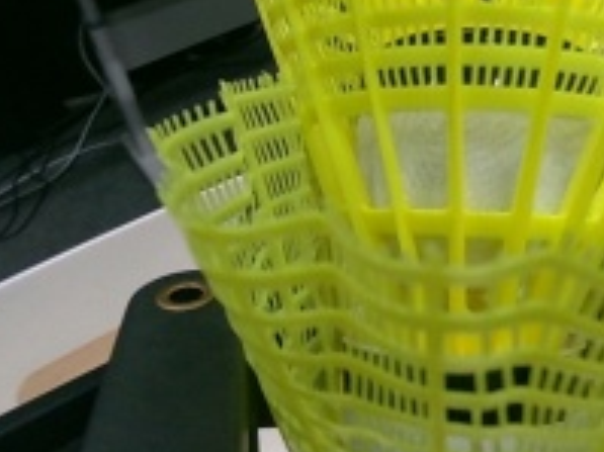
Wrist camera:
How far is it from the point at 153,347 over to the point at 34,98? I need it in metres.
1.72

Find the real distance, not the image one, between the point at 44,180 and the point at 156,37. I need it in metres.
0.49

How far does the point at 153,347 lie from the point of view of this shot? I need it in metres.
0.08

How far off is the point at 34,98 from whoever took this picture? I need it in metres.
1.66

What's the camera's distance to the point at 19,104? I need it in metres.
1.62

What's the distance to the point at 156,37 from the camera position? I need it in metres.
1.71

